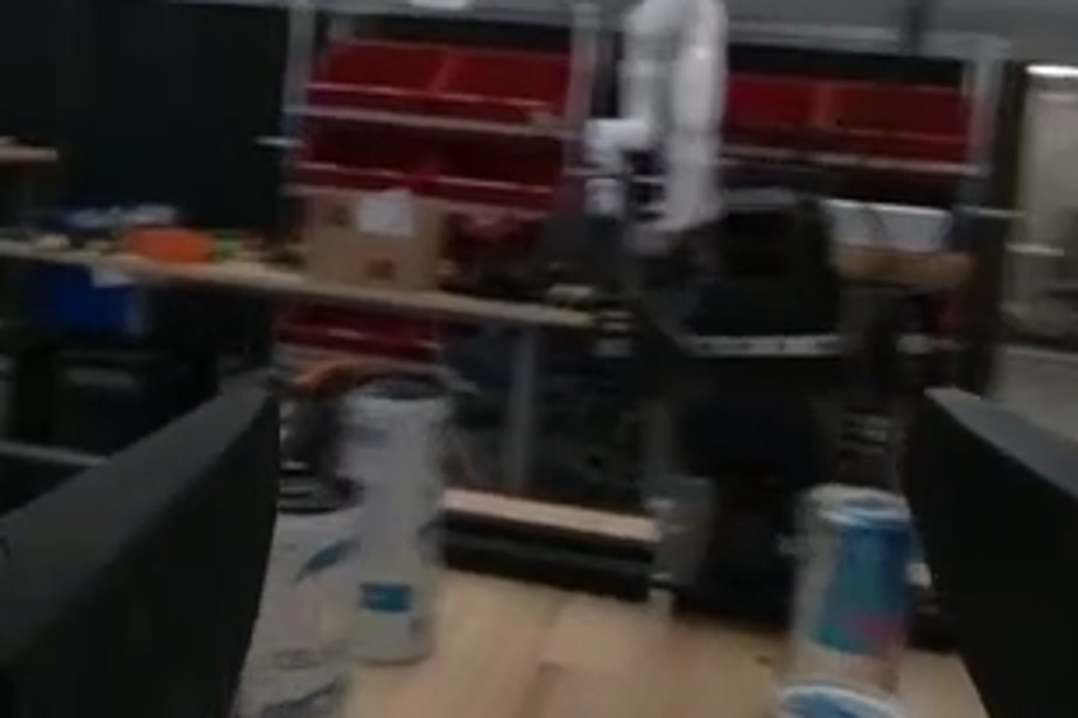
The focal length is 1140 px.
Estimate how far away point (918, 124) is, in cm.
436.5
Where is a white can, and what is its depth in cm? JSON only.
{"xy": [400, 404], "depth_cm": 61.9}
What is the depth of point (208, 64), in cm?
477.8
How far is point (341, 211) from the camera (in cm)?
322.9
